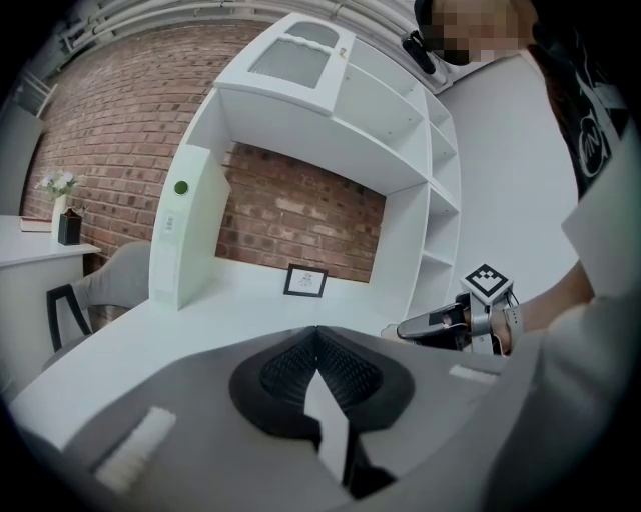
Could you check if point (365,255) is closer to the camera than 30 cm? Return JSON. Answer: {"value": false}
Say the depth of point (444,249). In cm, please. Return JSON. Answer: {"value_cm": 58.7}
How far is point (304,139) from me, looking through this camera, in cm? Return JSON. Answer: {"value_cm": 40.4}
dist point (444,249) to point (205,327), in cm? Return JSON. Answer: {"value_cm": 88.5}
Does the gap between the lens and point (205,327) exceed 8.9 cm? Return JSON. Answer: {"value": true}
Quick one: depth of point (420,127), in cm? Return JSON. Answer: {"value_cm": 46.0}
